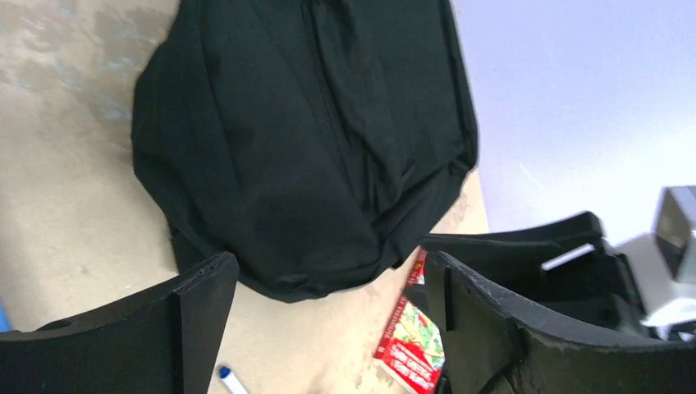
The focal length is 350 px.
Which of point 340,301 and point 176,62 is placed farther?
point 340,301

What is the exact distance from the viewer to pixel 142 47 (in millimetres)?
256

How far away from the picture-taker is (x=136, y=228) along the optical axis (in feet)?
0.825

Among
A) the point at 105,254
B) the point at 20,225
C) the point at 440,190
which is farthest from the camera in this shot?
the point at 440,190

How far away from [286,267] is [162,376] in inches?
7.27

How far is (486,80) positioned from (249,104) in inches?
20.81

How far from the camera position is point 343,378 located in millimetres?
408

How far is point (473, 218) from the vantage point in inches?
26.90

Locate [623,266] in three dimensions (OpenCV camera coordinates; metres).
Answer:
(0.164, 0.040, 0.211)

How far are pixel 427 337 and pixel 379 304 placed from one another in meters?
0.109

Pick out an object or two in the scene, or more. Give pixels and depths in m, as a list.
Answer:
- bag [304,139]: 0.260 m

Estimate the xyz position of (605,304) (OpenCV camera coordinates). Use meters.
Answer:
(0.136, 0.056, 0.189)

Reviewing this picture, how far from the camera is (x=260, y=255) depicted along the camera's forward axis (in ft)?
0.826

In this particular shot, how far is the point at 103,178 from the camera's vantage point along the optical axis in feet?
0.776

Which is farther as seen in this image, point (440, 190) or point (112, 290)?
point (440, 190)

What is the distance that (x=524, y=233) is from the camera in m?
0.253

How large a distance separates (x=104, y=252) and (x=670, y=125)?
68.4 cm

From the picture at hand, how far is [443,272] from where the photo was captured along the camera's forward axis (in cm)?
13.0
